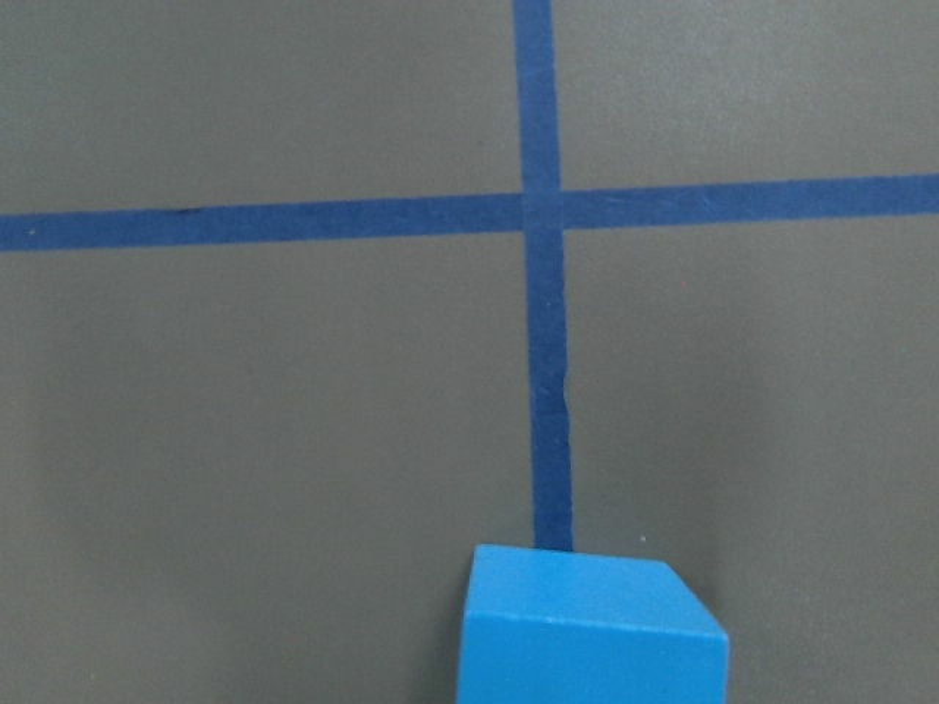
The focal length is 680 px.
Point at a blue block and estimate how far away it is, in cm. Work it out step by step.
Location: (562, 627)
Opposite edges: (464, 624), (719, 624)
Apparent size = 719 - 464 = 255 px
True size ~ 4.7 cm
Distance from the camera = focal length * true size / apparent size = 680 * 4.7 / 255 = 12.5 cm
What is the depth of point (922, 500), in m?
0.17
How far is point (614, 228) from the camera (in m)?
0.17
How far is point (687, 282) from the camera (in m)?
0.17
